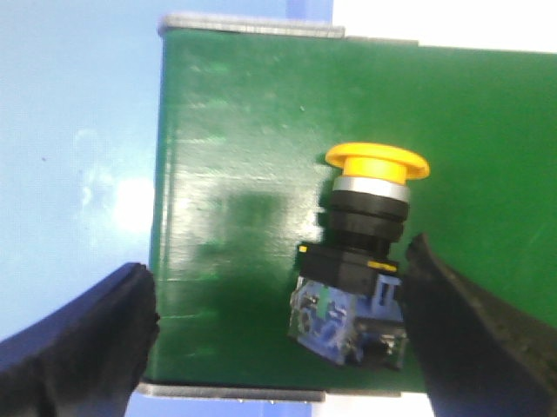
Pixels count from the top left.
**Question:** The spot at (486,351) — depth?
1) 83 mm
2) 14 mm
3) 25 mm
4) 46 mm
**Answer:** 1) 83 mm

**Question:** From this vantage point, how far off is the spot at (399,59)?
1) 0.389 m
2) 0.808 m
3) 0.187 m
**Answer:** 3) 0.187 m

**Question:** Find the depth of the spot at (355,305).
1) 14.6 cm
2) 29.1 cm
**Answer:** 1) 14.6 cm

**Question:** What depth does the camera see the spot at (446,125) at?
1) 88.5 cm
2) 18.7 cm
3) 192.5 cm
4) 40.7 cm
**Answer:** 2) 18.7 cm

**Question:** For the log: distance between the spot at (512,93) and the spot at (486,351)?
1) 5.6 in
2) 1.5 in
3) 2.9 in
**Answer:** 1) 5.6 in

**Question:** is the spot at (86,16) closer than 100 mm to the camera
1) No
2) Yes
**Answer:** 1) No

